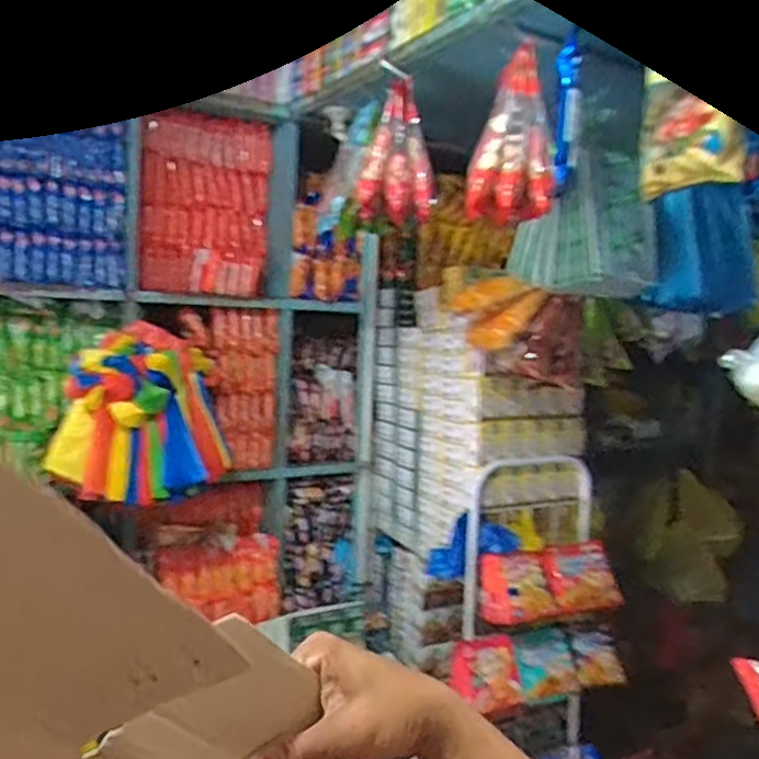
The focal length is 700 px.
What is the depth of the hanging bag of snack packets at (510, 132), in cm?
89.5
